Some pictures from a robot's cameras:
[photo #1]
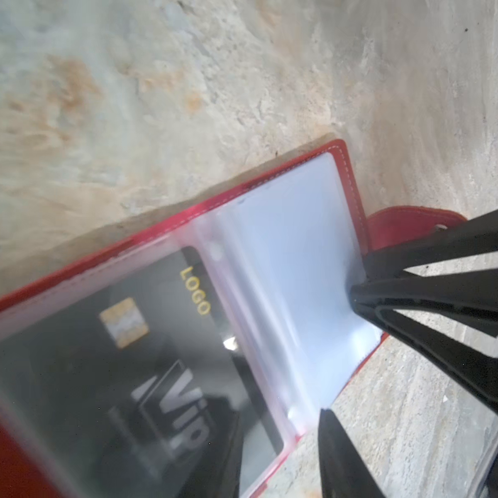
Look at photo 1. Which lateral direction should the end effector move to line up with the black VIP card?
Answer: left
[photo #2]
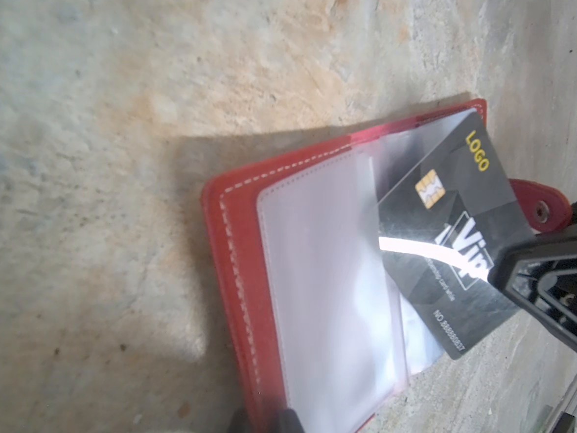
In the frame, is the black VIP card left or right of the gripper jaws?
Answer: right
